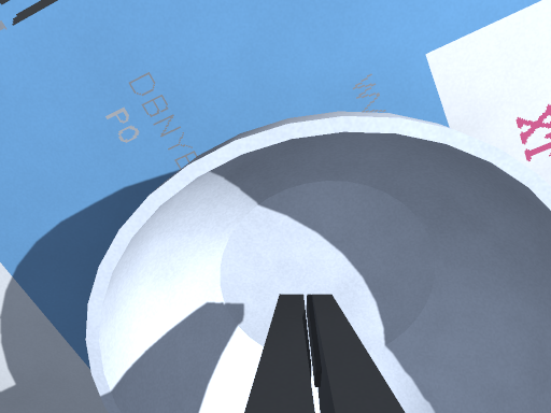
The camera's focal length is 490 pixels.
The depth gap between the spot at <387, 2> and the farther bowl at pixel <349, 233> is 2.2 centimetres.
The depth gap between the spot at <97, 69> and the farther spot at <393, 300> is 2.6 centimetres.
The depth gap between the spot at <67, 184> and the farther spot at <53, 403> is 3.6 centimetres.
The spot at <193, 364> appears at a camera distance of 14.6 centimetres.
